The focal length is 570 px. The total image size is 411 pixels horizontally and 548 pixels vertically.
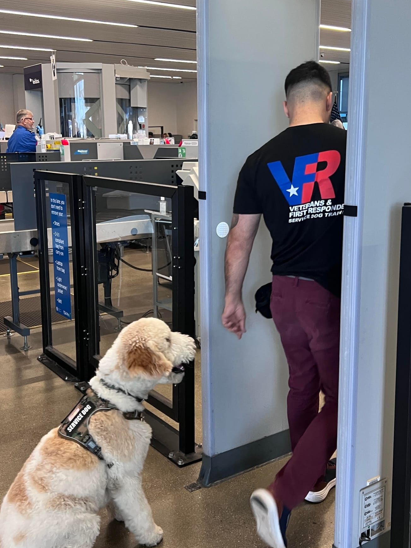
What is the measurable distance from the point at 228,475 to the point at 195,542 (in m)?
0.47

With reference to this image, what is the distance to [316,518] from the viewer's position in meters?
2.44

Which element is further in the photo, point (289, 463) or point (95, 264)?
point (95, 264)

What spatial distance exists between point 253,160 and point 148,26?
36.1 ft

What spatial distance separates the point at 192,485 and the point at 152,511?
26 centimetres

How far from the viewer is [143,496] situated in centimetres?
222

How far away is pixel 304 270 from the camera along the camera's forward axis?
2077 millimetres

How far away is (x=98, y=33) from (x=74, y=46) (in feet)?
6.60

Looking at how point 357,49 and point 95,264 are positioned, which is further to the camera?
point 95,264

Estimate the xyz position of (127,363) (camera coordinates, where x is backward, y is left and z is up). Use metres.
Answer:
(-2.05, 0.28, -0.31)

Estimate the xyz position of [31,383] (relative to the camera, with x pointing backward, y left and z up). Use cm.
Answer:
(-386, 115, -72)

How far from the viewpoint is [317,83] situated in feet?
6.77

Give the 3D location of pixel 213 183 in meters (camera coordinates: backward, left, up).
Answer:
(-2.41, -0.03, 0.38)

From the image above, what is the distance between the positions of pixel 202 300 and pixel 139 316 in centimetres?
216

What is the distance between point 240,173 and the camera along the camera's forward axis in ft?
7.32

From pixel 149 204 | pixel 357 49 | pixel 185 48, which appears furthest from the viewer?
pixel 185 48

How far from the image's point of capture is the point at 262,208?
2189mm

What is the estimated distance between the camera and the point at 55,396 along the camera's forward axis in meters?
3.64

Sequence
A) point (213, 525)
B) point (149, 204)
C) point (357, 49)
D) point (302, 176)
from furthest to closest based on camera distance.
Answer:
point (149, 204), point (213, 525), point (302, 176), point (357, 49)

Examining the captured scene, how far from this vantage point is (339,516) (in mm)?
1956

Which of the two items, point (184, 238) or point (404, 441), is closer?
point (404, 441)

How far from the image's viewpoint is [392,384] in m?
1.97

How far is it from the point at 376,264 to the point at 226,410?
1.12 metres
